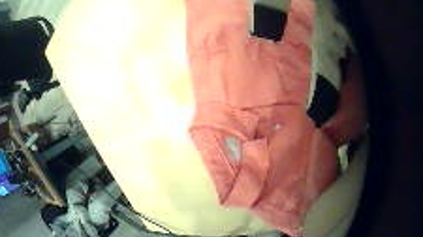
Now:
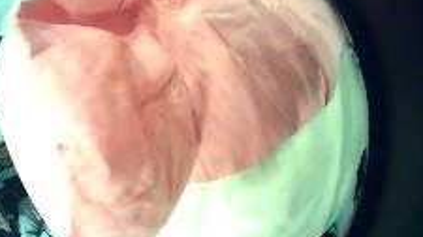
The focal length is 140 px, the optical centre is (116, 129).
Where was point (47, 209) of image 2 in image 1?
[133, 174]
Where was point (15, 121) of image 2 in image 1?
[103, 93]
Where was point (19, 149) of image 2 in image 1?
[105, 120]
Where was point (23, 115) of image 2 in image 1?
[118, 86]
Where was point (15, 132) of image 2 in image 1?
[101, 104]
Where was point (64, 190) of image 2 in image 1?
[166, 152]
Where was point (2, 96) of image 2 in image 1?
[78, 70]
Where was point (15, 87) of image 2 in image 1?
[104, 59]
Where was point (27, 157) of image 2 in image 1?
[117, 126]
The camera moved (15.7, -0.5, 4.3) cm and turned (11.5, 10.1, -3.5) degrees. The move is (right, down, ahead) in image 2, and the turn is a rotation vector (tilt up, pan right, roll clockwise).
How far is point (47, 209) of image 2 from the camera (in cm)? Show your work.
Match in image 1: (133, 174)
Lens distortion: too large to triangulate
Depth by eye ≈ 32.4 cm
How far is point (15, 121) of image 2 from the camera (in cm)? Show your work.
Match in image 1: (103, 93)
Lens distortion: too large to triangulate
Depth by eye ≈ 29.9 cm
